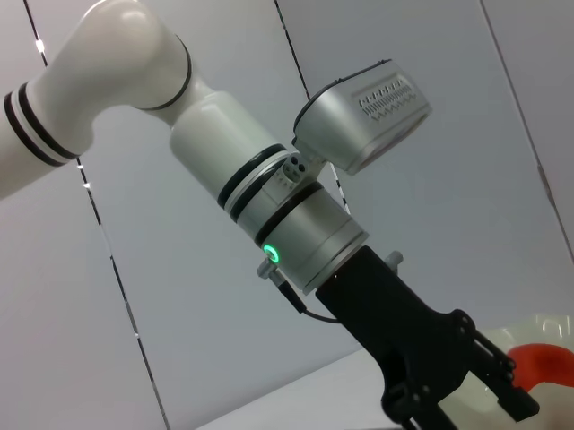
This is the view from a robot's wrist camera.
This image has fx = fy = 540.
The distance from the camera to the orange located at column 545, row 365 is 45 centimeters.
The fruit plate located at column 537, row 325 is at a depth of 58 centimeters.
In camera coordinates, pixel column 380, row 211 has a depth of 88 centimeters.
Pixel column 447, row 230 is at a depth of 76 centimeters.
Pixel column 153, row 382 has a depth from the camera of 83 centimeters.
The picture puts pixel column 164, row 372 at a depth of 83 centimeters.
